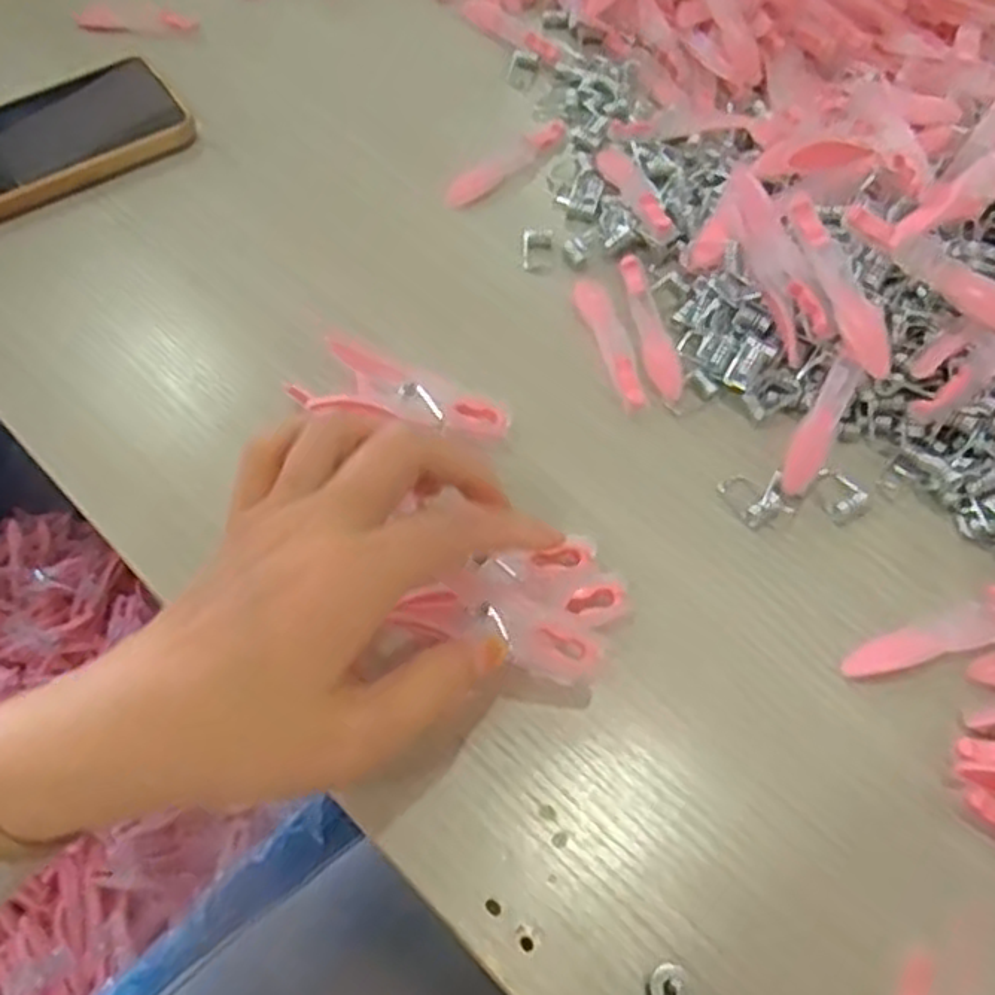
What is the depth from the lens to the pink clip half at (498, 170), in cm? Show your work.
Edges: (445, 200), (566, 130)
True size across the view ≈ 7.0 cm
Size in pixels = √((566 - 445)² + (200 - 130)²) = 140 px
Focal length ≈ 930 px
Depth = focal length · true size / size in pixels = 930 · 7.0 / 140 = 46.5 cm
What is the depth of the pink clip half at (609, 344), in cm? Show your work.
Edges: (580, 278), (644, 406)
True size across the view ≈ 6.1 cm
Size in pixels = √((644 - 580)² + (406 - 278)²) = 143 px
Depth = focal length · true size / size in pixels = 930 · 6.1 / 143 = 39.7 cm
